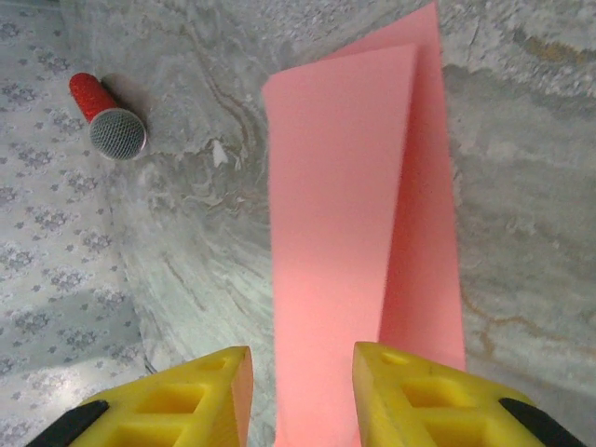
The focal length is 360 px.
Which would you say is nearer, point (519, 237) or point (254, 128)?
point (519, 237)

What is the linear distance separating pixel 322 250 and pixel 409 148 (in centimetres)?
6.8

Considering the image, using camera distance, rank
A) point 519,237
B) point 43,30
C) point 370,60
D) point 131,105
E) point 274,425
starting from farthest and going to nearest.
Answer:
point 43,30 → point 131,105 → point 274,425 → point 370,60 → point 519,237

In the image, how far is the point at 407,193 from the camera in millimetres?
126

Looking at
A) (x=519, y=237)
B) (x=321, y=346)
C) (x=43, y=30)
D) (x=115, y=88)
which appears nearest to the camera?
(x=519, y=237)

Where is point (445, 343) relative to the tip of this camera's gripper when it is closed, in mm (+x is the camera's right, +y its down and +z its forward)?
(50, 6, 33)

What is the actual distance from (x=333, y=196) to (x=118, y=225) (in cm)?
58.7

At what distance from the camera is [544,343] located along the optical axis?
101mm

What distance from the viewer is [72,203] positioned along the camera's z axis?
680 millimetres

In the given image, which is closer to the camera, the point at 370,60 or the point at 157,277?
the point at 370,60

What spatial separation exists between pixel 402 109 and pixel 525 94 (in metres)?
0.036

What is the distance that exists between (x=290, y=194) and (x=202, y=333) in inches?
9.39

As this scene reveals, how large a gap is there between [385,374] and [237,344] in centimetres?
24.0

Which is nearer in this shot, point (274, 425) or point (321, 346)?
point (321, 346)

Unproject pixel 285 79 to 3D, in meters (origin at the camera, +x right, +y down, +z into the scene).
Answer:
(-0.006, -0.067, 0.168)

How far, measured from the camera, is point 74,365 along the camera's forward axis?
2.187 ft

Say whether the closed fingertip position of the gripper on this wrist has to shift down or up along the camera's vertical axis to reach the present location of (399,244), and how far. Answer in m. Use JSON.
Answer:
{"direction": "up", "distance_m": 0.028}

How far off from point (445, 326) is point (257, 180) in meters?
0.128

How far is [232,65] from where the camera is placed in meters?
0.206

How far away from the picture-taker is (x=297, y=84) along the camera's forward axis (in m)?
0.161

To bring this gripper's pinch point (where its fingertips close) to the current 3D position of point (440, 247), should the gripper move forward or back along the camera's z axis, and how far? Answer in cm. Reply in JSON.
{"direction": "forward", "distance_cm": 2.7}

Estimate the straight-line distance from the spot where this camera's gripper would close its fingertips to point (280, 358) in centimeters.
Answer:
14.9

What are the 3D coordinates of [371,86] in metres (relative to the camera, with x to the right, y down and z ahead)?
(0.025, -0.048, 0.127)

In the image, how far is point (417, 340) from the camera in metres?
0.135

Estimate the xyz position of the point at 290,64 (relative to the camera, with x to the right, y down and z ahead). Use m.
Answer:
(-0.004, -0.072, 0.164)

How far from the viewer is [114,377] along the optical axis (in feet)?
2.309

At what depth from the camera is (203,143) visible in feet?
0.856
